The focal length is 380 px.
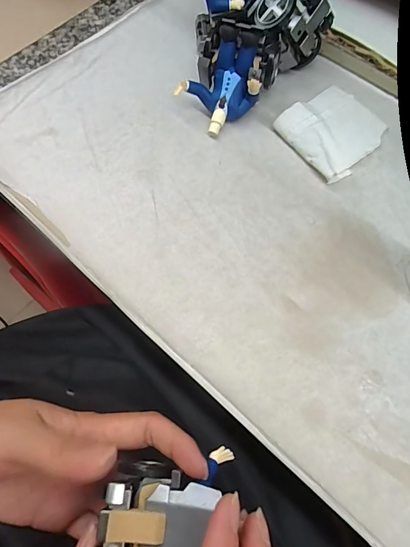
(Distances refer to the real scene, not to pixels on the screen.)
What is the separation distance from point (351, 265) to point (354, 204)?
0.042 metres

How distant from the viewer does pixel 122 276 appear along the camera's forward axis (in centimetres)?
21.4

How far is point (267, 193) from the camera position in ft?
0.774

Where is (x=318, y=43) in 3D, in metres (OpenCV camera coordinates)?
(0.079, -0.161, 0.264)

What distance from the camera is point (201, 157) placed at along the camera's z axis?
250 millimetres

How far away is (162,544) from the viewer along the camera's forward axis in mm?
159

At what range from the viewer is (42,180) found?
0.795 feet

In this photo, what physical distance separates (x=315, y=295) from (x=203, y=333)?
65 mm

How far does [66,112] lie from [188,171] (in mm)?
101

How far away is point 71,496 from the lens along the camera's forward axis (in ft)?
0.656

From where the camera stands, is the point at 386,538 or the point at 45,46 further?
the point at 45,46

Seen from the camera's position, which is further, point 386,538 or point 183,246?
point 183,246

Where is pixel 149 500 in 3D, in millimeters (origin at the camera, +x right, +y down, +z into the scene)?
(-25, 100, 167)

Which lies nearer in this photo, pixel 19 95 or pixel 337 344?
pixel 337 344

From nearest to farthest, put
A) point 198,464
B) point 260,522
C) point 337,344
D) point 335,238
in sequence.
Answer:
point 260,522
point 198,464
point 337,344
point 335,238

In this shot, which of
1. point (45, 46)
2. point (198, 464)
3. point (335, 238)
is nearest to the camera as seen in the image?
point (198, 464)

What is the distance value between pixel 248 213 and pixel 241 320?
67 mm

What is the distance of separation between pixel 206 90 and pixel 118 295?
5.77 inches

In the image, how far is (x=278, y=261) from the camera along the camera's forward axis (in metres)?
0.217

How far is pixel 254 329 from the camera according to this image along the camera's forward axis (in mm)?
202

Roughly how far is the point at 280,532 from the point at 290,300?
17.5 centimetres

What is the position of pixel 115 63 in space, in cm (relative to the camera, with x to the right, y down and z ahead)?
(-6.7, -15.7, 28.3)

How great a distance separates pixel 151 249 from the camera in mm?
221
